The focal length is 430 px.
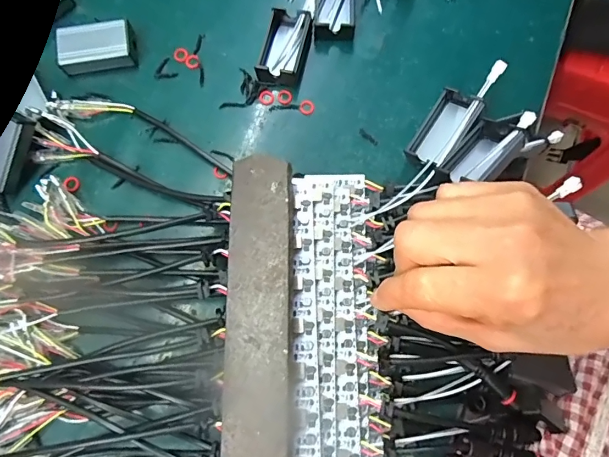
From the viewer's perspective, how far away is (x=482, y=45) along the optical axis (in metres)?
0.314

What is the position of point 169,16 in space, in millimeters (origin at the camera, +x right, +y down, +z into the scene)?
(-101, -159, 319)

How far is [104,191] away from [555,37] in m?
0.343

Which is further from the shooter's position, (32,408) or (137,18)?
(137,18)

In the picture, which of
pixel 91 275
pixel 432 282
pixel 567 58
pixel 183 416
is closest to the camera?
pixel 432 282

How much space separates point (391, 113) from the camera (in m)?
0.303

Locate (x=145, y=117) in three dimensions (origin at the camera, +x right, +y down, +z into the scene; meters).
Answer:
(-0.111, -0.078, 0.298)

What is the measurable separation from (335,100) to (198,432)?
0.757 feet

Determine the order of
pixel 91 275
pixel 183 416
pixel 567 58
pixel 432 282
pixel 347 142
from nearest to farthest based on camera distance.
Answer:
1. pixel 432 282
2. pixel 183 416
3. pixel 91 275
4. pixel 347 142
5. pixel 567 58

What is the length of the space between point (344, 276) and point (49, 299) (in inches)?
7.09

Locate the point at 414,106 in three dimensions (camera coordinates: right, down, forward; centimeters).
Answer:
(7.8, -8.7, 30.4)

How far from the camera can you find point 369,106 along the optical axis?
0.999 ft

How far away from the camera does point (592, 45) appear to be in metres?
0.564

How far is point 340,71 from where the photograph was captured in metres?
0.315

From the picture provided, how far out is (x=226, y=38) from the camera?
12.38 inches

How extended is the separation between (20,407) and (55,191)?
130 mm

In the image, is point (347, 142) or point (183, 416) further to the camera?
point (347, 142)

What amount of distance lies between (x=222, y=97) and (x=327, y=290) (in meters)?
0.158

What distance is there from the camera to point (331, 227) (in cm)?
26.4

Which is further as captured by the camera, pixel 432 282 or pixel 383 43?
pixel 383 43

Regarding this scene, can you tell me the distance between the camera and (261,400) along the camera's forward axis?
0.719ft

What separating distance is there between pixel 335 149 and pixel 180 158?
108 millimetres

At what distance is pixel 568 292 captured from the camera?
0.593ft
